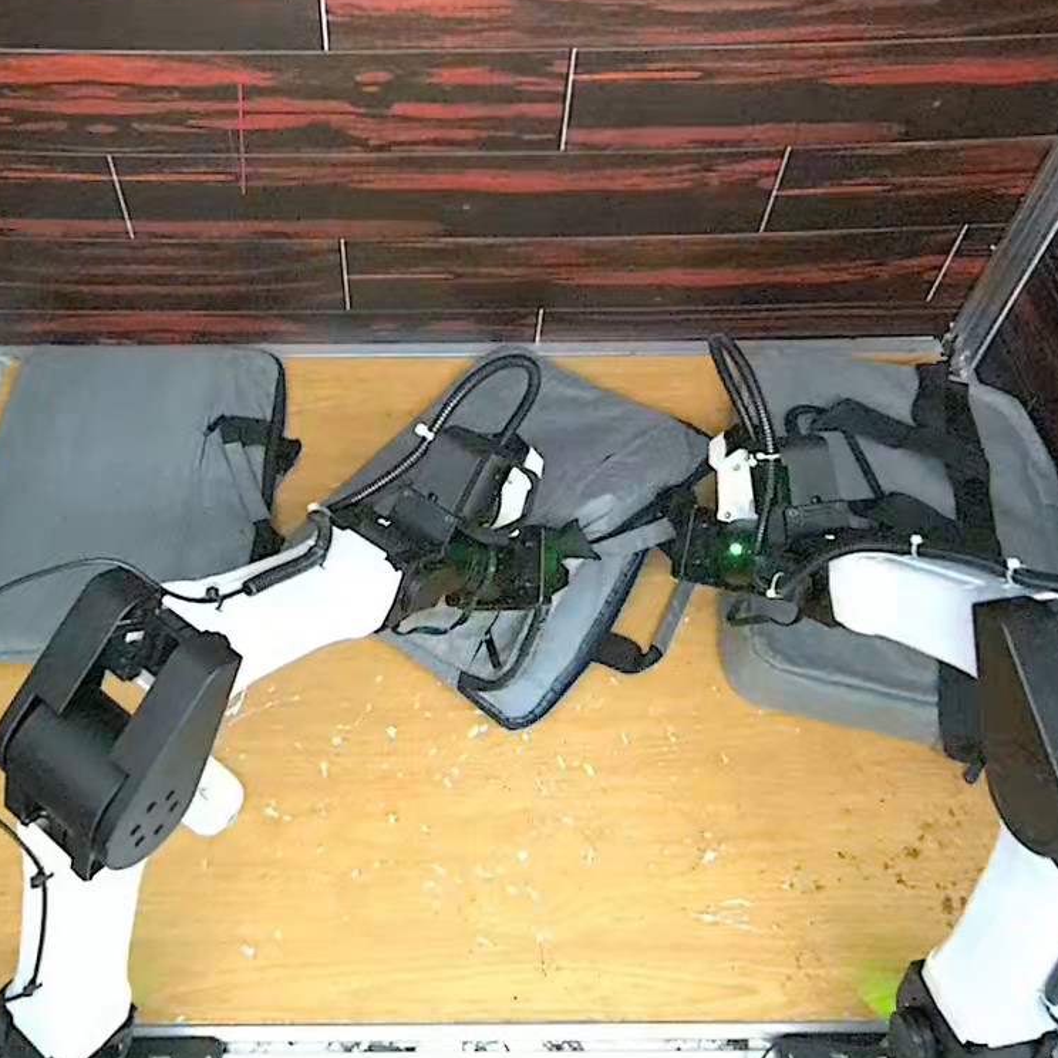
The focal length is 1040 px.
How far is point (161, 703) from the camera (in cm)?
50.8
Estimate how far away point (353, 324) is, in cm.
120.6
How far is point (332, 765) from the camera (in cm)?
90.6
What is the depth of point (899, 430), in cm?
107.0
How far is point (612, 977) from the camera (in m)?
0.806
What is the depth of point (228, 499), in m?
1.059
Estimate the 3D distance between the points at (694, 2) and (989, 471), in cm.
53.8
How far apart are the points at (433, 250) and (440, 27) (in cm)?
26.3
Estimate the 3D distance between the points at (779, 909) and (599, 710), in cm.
21.2
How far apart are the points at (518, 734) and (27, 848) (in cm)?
47.2
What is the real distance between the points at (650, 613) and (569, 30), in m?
0.540
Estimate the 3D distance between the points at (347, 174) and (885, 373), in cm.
60.7
